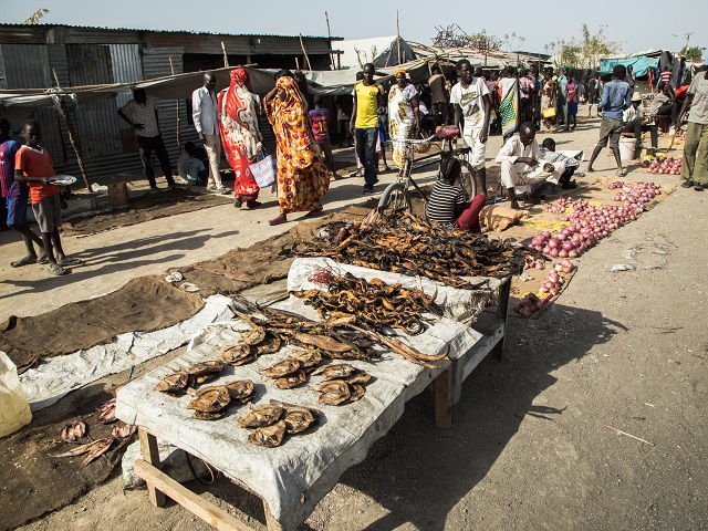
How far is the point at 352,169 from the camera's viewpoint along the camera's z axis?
12.4 metres

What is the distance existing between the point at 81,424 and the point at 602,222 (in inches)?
254

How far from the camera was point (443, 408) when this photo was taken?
136 inches

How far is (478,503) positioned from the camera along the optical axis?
2.88 m

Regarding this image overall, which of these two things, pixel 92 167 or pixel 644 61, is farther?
pixel 644 61

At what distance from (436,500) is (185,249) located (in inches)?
207

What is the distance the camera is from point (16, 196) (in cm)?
611

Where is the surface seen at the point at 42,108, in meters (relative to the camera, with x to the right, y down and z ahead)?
(-6.57, -3.30, 11.61)

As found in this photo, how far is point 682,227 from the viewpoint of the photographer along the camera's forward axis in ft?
24.1

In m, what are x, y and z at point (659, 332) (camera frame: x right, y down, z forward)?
(2.59, 0.57, 4.58)

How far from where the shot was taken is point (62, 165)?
1197cm

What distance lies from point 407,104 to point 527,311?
16.8 ft

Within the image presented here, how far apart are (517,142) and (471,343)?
18.6ft

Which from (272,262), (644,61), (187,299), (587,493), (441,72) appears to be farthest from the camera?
(644,61)

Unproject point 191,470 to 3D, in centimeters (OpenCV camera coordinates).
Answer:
(-91, 116, 310)

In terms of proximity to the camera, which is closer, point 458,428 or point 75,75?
point 458,428

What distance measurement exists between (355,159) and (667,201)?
7.26 meters

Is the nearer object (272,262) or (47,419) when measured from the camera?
(47,419)

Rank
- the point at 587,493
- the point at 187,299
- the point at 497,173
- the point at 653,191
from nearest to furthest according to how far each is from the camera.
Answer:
1. the point at 587,493
2. the point at 187,299
3. the point at 653,191
4. the point at 497,173

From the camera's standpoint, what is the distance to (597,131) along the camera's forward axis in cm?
1757

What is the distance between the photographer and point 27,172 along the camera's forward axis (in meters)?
5.90

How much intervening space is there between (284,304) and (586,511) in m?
2.28

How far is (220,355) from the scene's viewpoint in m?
3.22
